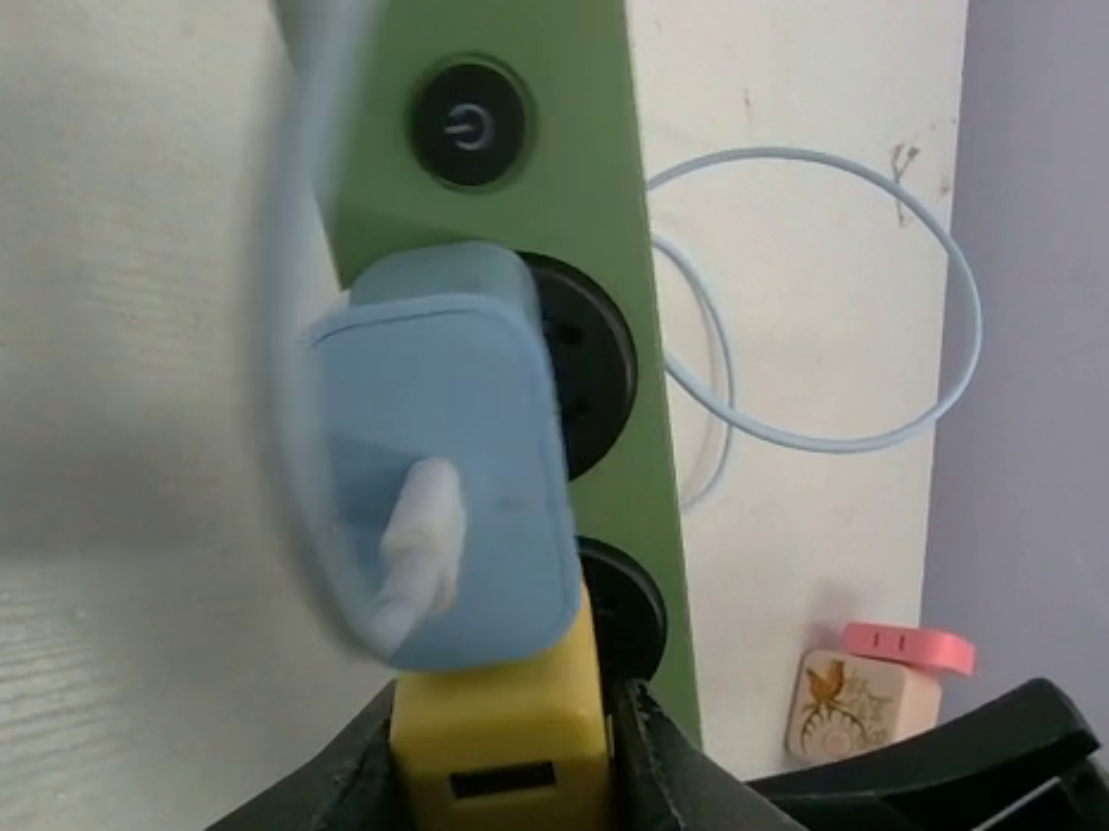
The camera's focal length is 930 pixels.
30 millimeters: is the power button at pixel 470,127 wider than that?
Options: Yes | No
No
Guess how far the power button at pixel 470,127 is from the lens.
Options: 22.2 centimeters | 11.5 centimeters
11.5 centimeters
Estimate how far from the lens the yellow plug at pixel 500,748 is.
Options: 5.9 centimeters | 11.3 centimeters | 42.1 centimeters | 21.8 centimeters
11.3 centimeters
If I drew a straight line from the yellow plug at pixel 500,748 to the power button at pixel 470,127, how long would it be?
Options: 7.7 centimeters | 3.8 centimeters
7.7 centimeters
